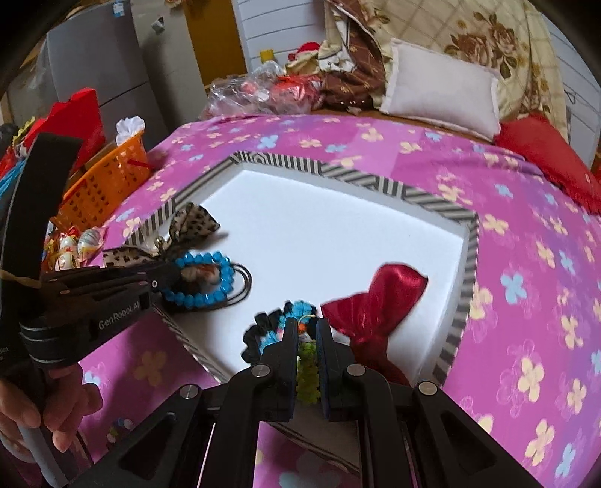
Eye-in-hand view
(1) How far does the camera sit from the white pillow near [440, 90]? No need to be exact.
Solution: Approx. 47 cm
(2) Estimate the camera's range to the red bow near [379, 297]. No need to be exact.
Solution: Approx. 15 cm
(3) Which one's further back, the surface at [217, 210] or the leopard-print bow near [192, 222]?
Solution: The surface at [217, 210]
